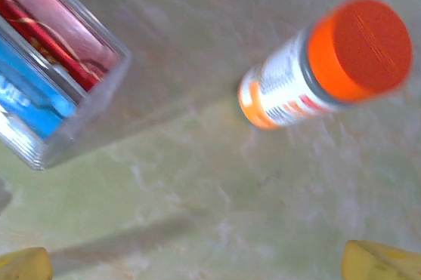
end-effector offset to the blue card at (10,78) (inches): left: 4; up: 1; forward: 4
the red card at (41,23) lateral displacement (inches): left: 3
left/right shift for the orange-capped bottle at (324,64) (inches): right: 3
